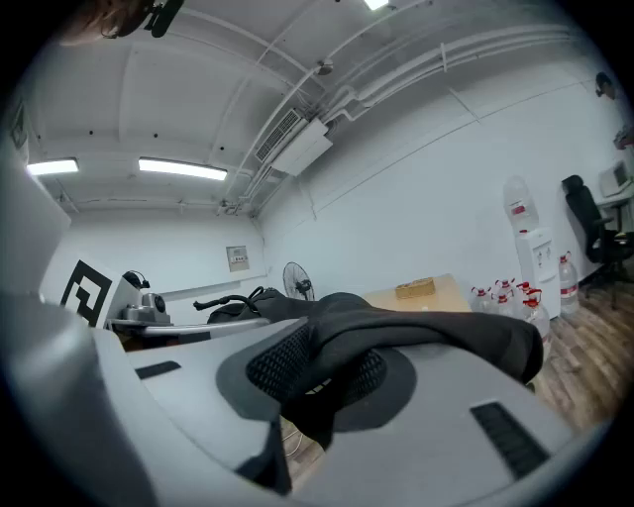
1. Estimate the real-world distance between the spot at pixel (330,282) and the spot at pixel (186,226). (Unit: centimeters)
About 329 centimetres
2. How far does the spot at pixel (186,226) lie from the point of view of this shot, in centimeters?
About 266 centimetres
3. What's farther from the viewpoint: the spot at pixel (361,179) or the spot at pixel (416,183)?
The spot at pixel (361,179)
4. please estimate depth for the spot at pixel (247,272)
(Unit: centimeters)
About 334 centimetres
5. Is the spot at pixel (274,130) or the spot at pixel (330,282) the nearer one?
The spot at pixel (274,130)
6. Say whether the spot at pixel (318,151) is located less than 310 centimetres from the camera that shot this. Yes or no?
Yes
